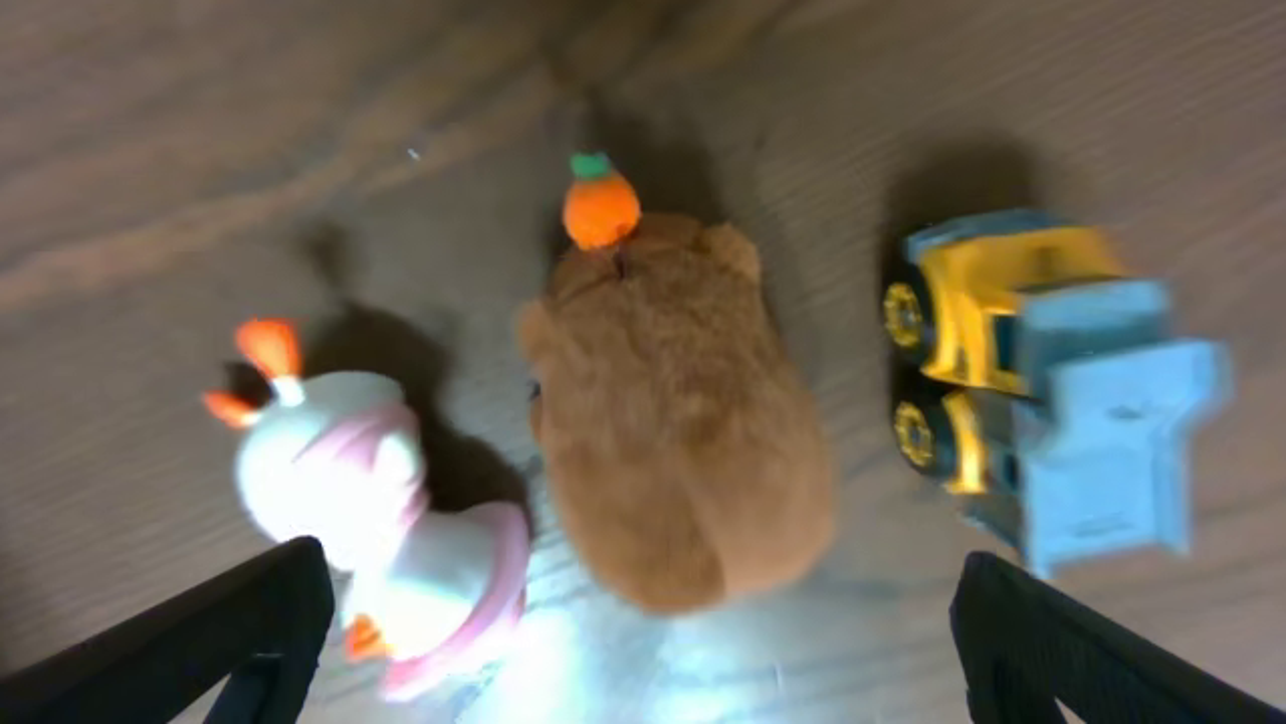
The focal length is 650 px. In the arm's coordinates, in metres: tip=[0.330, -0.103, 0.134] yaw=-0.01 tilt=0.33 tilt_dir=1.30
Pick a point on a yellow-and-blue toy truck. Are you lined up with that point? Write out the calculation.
Yellow-and-blue toy truck: at (1045, 403)
Spot straight below the gripper: (614, 468)
Offset right in the image ≈ 0.114 m
Offset up in the image ≈ 0.015 m
Image right, in the arm's axes = (cos(yaw), sin(yaw)) = (cos(-0.01), sin(-0.01)) = (1.000, -0.010)
Image up, in the arm's axes = (-sin(yaw), cos(yaw)) = (0.010, 1.000)
Move = offset right × image right + offset up × image up = 0.114 × (1.000, -0.010) + 0.015 × (0.010, 1.000) = (0.114, 0.014) m
New position = tip + move = (0.330, -0.103) + (0.114, 0.014) = (0.444, -0.089) m
Distance to move = √(0.114² + 0.014²) = 0.115 m
Lined up (within 0.02 m)? 0.115 ≥ 0.02, so no
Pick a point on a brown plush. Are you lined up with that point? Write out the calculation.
Brown plush: at (680, 435)
Spot straight below the gripper: (614, 468)
Offset right in the image ≈ 0.015 m
Offset up in the image ≈ 0.009 m
Image right, in the arm's axes = (cos(yaw), sin(yaw)) = (cos(-0.01), sin(-0.01)) = (1.000, -0.010)
Image up, in the arm's axes = (-sin(yaw), cos(yaw)) = (0.010, 1.000)
Move = offset right × image right + offset up × image up = 0.015 × (1.000, -0.010) + 0.009 × (0.010, 1.000) = (0.015, 0.009) m
New position = tip + move = (0.330, -0.103) + (0.015, 0.009) = (0.345, -0.094) m
Distance to move = √(0.015² + 0.009²) = 0.017 m
Lined up (within 0.02 m)? 0.017 < 0.02, so yes
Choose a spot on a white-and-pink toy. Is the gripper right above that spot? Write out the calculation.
White-and-pink toy: at (372, 511)
Spot straight below the gripper: (614, 468)
Offset right in the image ≈ -0.071 m
Offset up in the image ≈ -0.021 m
Image right, in the arm's axes = (cos(yaw), sin(yaw)) = (cos(-0.01), sin(-0.01)) = (1.000, -0.010)
Image up, in the arm's axes = (-sin(yaw), cos(yaw)) = (0.010, 1.000)
Move = offset right × image right + offset up × image up = -0.071 × (1.000, -0.010) + (-0.021) × (0.010, 1.000) = (-0.071, -0.020) m
New position = tip + move = (0.330, -0.103) + (-0.071, -0.020) = (0.259, -0.123) m
Distance to move = √((-0.071)² + (-0.020)²) = 0.074 m
Lined up (within 0.02 m)? 0.074 ≥ 0.02, so no
